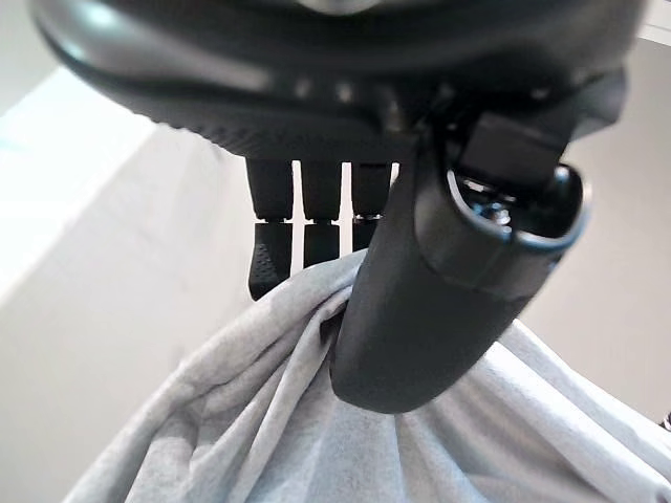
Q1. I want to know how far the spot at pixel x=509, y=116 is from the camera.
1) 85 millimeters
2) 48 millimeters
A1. 2)

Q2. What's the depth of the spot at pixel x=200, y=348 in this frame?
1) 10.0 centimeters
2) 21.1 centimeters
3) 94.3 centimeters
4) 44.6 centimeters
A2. 1)

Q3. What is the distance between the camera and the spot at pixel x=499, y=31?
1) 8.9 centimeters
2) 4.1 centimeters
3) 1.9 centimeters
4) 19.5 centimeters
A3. 2)

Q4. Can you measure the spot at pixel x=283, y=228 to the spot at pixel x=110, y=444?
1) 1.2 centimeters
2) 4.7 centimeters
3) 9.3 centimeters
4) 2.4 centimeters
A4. 3)

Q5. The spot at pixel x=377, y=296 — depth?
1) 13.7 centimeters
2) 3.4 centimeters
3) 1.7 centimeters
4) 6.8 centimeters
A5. 4)

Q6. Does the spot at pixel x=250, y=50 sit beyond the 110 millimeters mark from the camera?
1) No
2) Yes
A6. 1)

